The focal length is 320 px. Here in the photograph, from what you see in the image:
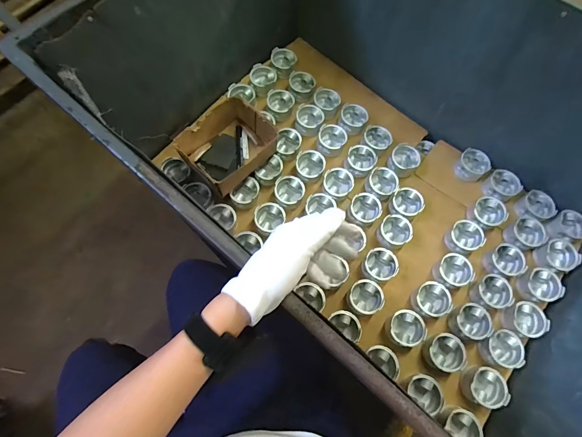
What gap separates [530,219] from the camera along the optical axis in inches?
31.22

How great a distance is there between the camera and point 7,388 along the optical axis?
0.90 m

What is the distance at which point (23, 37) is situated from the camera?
0.51 metres

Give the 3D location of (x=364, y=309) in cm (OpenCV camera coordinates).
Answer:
(17.3, 21.4, 74.5)

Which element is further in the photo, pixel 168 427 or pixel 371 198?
pixel 371 198

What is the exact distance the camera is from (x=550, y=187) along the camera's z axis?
813 millimetres

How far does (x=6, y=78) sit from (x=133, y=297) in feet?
3.00

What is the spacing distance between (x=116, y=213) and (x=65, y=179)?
214 millimetres

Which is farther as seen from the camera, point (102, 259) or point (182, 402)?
point (102, 259)

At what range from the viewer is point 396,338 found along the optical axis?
0.70m

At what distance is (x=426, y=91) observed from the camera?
87.5cm

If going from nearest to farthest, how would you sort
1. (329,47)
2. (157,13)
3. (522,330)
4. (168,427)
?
(168,427) → (157,13) → (522,330) → (329,47)

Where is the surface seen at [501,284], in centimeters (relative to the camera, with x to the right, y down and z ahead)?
(49.8, 15.6, 74.9)

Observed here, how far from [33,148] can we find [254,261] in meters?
1.24

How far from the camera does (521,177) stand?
2.783ft

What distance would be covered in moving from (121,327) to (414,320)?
0.91m

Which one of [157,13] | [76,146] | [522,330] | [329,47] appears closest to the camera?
[157,13]

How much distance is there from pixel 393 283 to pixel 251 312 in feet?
1.90

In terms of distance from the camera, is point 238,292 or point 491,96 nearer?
point 238,292

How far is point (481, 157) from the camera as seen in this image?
2.827ft

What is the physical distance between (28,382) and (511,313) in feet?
4.27

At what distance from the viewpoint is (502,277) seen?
0.74m

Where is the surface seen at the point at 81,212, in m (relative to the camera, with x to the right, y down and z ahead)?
(-0.740, -0.020, 1.118)
